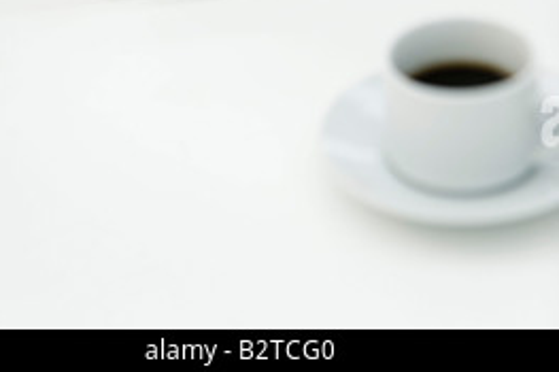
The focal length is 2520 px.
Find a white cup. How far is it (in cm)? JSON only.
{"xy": [462, 113], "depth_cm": 114.1}
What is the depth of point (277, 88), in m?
1.274
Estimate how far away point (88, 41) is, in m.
1.312
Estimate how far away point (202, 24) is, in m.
1.317
